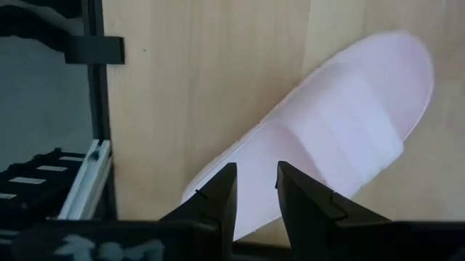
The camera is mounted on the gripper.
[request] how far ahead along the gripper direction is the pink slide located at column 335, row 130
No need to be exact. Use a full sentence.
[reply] Depth-wise, along the approach, the pink slide located at column 335, row 130 lies in front of the fingers by 6 centimeters.
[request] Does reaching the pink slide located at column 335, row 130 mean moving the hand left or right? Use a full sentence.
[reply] Horizontally, the pink slide located at column 335, row 130 is offset from the gripper to the right.
